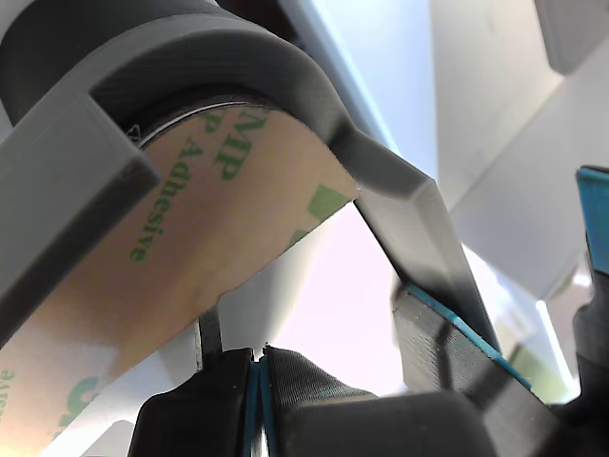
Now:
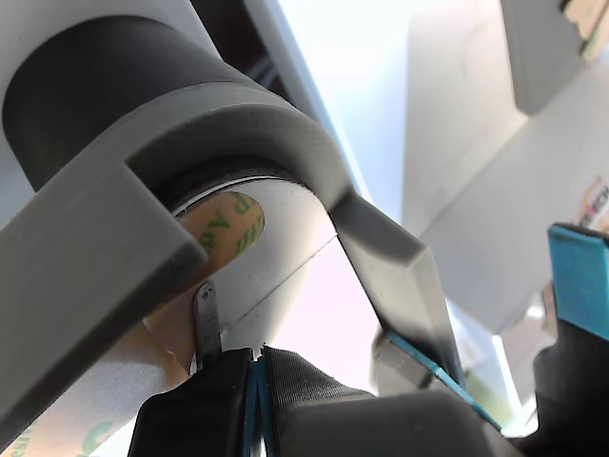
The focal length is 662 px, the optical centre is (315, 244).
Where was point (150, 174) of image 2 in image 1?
[118, 105]
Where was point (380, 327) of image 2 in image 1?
[397, 279]
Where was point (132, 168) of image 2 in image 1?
[95, 98]
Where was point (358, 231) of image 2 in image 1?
[358, 167]
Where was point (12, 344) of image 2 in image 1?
out of view
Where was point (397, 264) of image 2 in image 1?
[398, 197]
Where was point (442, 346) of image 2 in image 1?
[462, 294]
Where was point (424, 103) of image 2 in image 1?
[453, 61]
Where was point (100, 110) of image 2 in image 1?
[74, 51]
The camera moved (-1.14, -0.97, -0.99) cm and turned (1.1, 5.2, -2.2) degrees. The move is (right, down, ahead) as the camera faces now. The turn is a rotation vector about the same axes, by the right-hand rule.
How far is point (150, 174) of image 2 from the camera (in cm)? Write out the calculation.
Match in image 1: (118, 105)
Lens distortion: too large to triangulate
Estimated depth ≈ 10.1 cm
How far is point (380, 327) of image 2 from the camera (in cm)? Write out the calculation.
Match in image 1: (397, 279)
Lens distortion: small
Without the rotation = (397, 279) rotated by (-1.1, -5.2, 2.2) degrees = (335, 293)
Shift in x = 335 - 380 = -45 px
Pixels from centre = 335 - 315 = 20 px
Depth = (focal length · move right - pixels from centre · move ahead) / shift = (662 · (-1.14) - 20 · (-0.99)) / (-45) = (-754.68 - (-19.8)) / (-45) = -734.88 / (-45) = 16.3 cm
